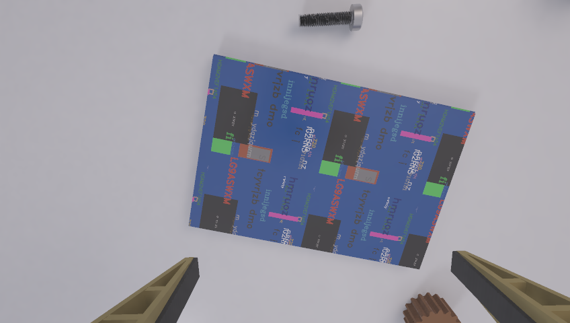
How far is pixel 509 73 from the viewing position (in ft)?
0.647

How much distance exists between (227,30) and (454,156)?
17.5 centimetres

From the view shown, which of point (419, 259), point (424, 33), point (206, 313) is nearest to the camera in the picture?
point (424, 33)

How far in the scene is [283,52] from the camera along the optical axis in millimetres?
193

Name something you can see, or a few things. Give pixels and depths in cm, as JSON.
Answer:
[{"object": "book", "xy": [323, 163], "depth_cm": 20.1}, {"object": "gear", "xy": [429, 310], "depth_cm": 22.0}, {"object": "bolt", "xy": [335, 18], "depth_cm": 17.9}]

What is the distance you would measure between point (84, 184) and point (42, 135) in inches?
1.72

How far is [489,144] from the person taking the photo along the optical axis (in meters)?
0.209

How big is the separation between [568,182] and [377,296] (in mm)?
166

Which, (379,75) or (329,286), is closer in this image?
(379,75)

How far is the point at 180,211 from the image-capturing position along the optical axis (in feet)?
0.721

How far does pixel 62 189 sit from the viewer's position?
215mm

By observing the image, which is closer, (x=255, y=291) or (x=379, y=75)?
(x=379, y=75)

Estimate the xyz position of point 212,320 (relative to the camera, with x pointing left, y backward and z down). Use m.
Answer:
(0.060, -0.243, 0.133)

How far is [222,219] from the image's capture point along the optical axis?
0.210 metres

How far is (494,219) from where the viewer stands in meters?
0.223

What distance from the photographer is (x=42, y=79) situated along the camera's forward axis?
0.645ft

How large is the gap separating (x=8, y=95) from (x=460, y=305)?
37.5 centimetres

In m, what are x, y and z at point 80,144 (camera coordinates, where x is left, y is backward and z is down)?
(0.145, -0.207, -0.012)
